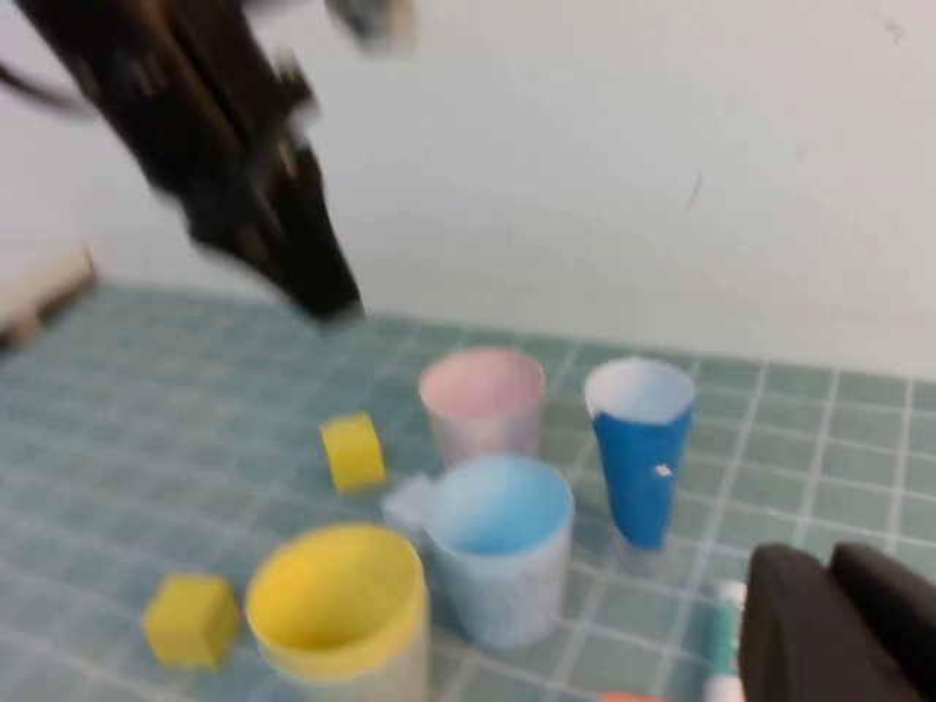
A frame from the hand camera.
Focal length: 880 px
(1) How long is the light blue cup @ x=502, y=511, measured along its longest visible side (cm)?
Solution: 9.7cm
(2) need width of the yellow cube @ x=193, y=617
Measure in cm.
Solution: 5.0cm
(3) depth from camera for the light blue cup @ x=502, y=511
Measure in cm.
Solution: 46.6cm
